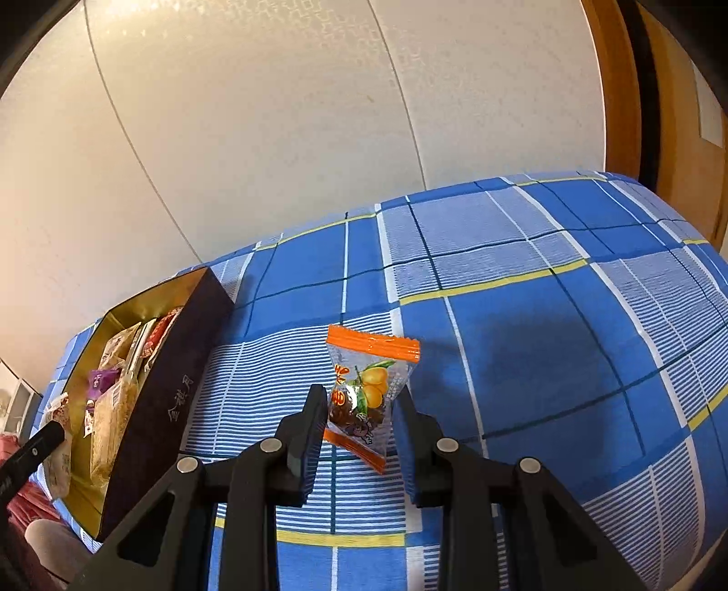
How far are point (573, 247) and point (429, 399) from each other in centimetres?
18.6

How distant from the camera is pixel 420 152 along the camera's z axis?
324 millimetres

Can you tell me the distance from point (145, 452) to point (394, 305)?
0.216 meters

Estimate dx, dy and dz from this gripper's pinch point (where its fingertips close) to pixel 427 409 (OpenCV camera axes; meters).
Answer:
(0.037, 0.014, 0.014)

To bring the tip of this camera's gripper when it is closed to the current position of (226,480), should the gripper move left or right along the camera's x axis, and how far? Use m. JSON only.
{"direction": "left", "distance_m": 0.040}

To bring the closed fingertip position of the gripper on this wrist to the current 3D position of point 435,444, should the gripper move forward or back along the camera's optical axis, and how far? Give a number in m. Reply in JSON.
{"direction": "back", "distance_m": 0.052}

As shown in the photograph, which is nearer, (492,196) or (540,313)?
(540,313)

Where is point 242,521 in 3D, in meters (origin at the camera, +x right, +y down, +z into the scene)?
(-0.027, 0.047, 0.048)

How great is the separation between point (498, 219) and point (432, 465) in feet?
0.817

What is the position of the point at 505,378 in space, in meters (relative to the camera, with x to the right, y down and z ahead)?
(0.083, 0.034, 0.140)

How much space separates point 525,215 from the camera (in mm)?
232

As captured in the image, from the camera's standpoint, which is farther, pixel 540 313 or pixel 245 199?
pixel 245 199

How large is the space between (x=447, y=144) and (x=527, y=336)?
29.6cm

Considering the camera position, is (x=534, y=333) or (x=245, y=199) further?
(x=245, y=199)

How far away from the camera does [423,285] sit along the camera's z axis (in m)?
0.210

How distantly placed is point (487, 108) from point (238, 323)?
410 millimetres

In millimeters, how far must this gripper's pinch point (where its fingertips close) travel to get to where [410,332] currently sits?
69

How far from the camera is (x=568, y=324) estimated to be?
14.5cm

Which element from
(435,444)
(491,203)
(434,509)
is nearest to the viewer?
(435,444)

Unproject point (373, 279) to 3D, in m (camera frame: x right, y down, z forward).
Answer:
(0.013, -0.032, 0.233)

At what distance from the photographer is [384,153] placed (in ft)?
1.067

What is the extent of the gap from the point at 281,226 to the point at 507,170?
35.5 cm

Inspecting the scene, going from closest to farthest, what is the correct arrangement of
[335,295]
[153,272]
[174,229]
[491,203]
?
1. [335,295]
2. [491,203]
3. [174,229]
4. [153,272]

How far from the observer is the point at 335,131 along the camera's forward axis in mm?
302

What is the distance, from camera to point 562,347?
13.7 cm

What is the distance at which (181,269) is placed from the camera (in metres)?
0.437

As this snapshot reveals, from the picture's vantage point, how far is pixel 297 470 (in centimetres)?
7.1
